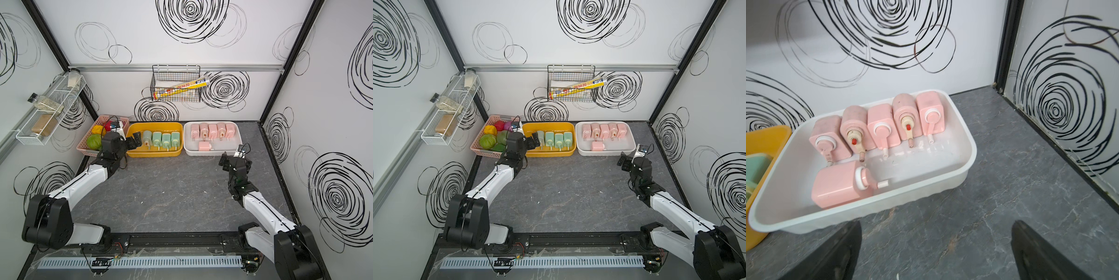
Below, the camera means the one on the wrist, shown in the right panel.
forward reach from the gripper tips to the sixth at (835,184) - 11.5cm.
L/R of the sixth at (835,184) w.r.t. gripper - Left.
